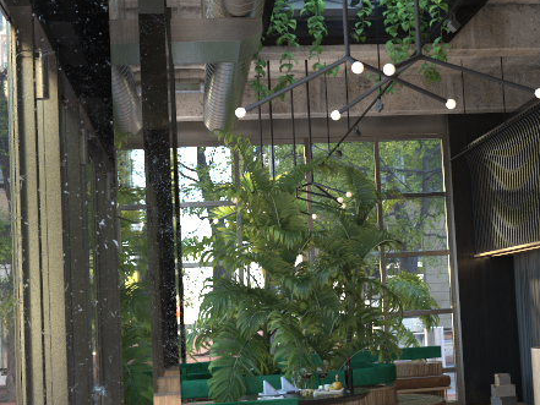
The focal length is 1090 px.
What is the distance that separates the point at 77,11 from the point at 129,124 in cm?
44

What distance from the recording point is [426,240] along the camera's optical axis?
49.2 ft

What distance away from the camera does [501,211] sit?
13.5 meters

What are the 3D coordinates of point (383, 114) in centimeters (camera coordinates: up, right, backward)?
(118, 152, -1443)

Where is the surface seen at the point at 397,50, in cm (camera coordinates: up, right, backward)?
(146, 122, -1040)

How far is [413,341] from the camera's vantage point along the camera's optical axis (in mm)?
14824

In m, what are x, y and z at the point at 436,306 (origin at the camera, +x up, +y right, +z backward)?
(-1.44, 2.31, -14.89)

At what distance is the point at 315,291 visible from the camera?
11.0 m

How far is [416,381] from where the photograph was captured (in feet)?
46.3

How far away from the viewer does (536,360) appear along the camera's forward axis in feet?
22.2

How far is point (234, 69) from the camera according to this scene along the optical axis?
9294 mm

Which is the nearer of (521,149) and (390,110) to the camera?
(521,149)

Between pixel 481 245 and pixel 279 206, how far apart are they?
4.44 m

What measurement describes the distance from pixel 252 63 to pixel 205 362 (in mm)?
3936

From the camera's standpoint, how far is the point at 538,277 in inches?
532

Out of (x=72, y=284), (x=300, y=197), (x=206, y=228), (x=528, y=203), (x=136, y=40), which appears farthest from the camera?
(x=206, y=228)

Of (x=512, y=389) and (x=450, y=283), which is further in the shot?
(x=450, y=283)

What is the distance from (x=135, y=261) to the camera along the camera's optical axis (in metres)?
2.01

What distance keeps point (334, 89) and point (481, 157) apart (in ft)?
7.05

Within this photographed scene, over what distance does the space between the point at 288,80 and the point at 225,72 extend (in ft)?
2.55

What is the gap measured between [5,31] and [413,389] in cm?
1300

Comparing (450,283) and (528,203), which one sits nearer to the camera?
(528,203)

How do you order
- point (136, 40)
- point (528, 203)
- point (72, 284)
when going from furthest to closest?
point (528, 203) > point (136, 40) > point (72, 284)
